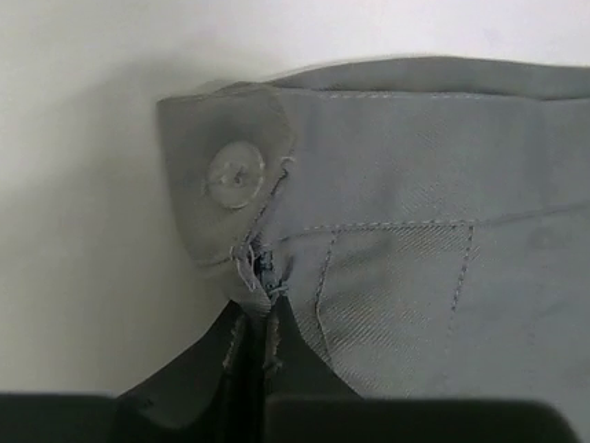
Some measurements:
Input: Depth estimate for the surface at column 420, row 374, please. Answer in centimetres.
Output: About 17.9 centimetres
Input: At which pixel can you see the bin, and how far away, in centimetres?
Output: Not visible
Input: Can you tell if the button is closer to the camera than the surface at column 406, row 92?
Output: Yes
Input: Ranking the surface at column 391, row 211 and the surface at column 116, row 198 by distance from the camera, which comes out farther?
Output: The surface at column 391, row 211
